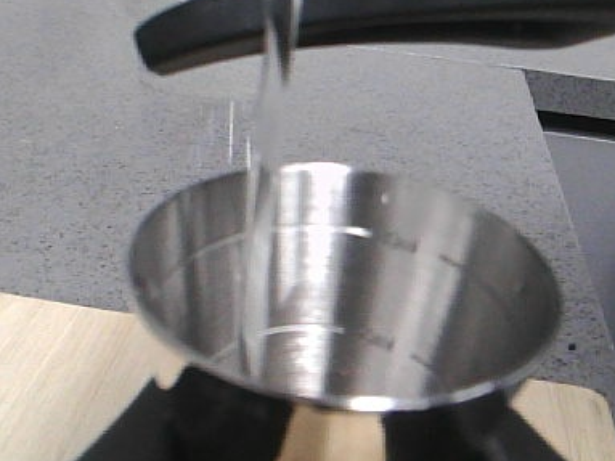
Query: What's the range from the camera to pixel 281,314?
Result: 10.8 centimetres
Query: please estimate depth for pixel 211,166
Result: 50.6 centimetres
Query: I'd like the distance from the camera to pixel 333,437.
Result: 7.0 centimetres
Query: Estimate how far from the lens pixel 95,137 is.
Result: 52.3 centimetres
